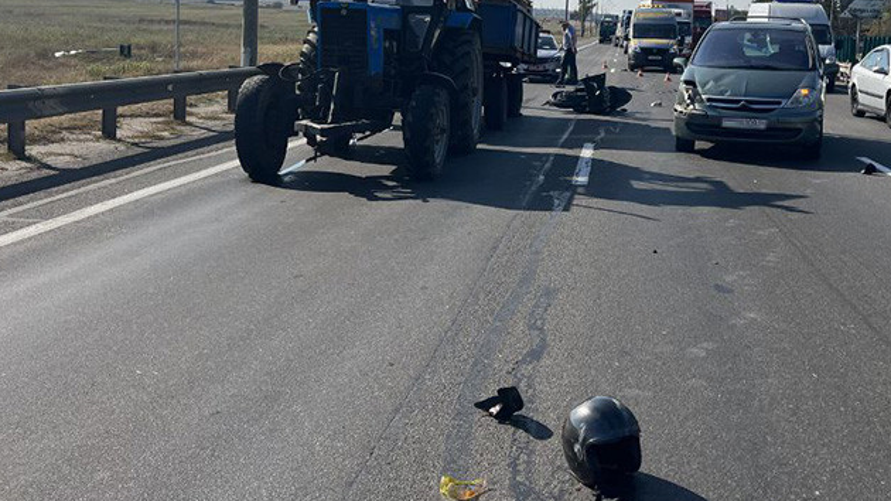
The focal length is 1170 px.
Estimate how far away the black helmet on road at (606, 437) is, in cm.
430.1
